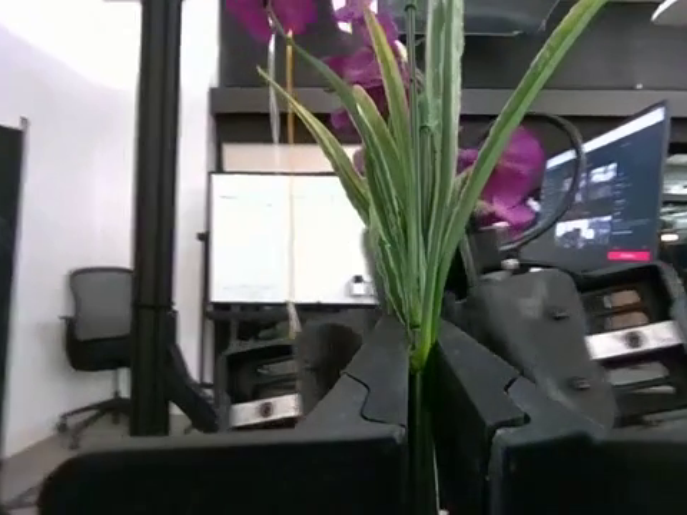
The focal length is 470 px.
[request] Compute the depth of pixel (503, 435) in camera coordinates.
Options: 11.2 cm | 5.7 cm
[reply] 5.7 cm
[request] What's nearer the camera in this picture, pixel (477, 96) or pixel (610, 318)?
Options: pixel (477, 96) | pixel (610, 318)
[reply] pixel (610, 318)
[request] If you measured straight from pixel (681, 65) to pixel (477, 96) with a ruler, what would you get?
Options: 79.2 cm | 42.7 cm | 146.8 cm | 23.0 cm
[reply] 146.8 cm
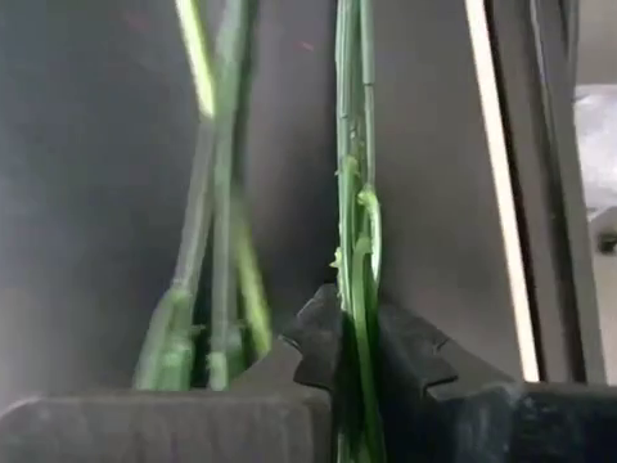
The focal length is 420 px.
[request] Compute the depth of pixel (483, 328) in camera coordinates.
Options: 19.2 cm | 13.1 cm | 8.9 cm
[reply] 13.1 cm
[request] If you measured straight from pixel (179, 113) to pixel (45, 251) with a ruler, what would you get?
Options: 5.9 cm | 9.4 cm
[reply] 5.9 cm
